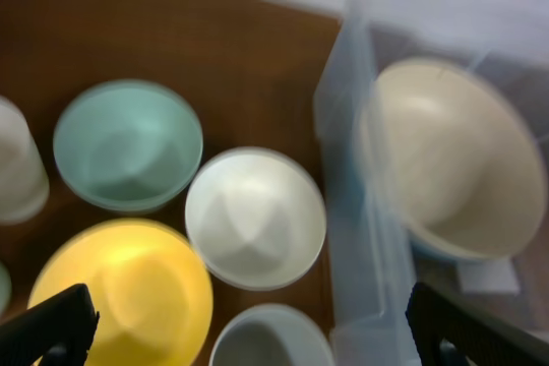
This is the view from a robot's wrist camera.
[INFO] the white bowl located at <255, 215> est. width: 12.1 cm
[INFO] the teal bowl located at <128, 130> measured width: 12.1 cm
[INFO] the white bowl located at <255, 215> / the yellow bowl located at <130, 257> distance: 12.0 cm
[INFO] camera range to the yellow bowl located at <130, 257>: 27.7 cm
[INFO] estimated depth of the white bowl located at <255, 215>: 32.4 cm
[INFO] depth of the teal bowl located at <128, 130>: 33.3 cm
